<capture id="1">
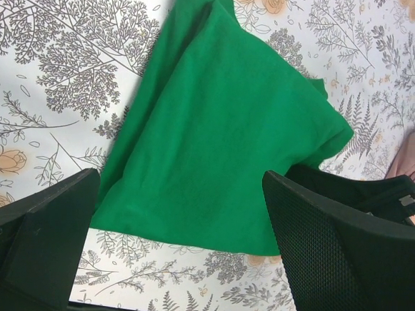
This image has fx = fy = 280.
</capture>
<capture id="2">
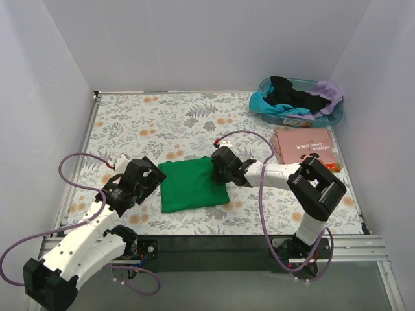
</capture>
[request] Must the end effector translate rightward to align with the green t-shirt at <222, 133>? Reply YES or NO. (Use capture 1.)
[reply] YES.
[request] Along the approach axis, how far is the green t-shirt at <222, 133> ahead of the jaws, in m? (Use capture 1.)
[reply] Depth-wise, along the approach, the green t-shirt at <222, 133> lies in front of the fingers by 0.094 metres.
